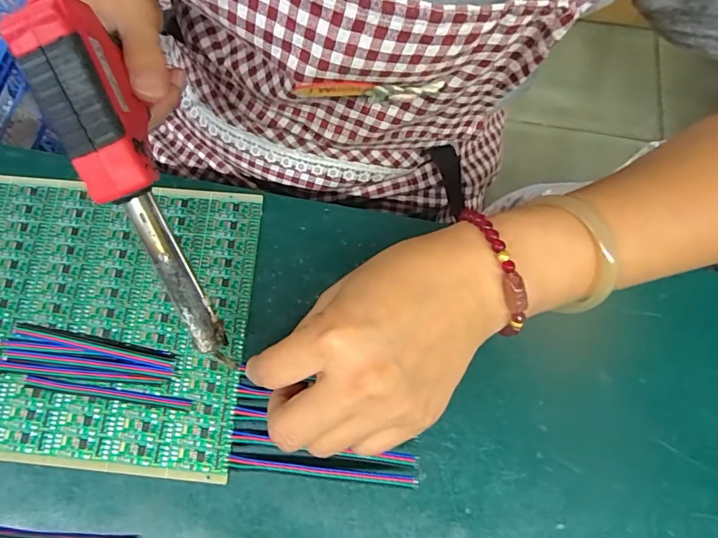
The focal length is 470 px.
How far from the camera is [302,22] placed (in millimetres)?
210

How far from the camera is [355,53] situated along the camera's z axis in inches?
8.51

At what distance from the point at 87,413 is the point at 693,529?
322mm

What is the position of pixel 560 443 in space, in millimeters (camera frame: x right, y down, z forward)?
(106, 93, 269)

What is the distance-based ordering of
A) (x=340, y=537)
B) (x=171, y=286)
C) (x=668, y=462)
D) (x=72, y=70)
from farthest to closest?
(x=668, y=462) → (x=340, y=537) → (x=171, y=286) → (x=72, y=70)

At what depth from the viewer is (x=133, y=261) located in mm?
269

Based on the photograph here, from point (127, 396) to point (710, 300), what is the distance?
33.7 centimetres

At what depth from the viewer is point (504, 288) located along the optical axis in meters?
0.224

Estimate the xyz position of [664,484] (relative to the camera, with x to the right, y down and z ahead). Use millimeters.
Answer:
(156, 111, 267)

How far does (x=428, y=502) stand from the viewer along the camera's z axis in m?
0.254

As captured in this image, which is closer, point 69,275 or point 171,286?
point 171,286

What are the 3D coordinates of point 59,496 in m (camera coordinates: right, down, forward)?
(-0.160, 0.121, 0.234)

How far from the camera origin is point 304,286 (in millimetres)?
276

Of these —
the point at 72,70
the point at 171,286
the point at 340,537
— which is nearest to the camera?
the point at 72,70

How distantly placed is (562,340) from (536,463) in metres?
0.069

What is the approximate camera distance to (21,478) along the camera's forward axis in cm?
23.4

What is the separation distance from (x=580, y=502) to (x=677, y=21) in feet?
0.808

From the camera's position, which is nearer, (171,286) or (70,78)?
(70,78)

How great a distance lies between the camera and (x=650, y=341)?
0.288m

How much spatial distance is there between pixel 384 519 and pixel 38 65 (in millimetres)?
264

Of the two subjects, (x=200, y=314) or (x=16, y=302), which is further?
(x=16, y=302)

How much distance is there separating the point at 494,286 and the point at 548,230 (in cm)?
3.6

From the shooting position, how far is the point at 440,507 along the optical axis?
25.3cm
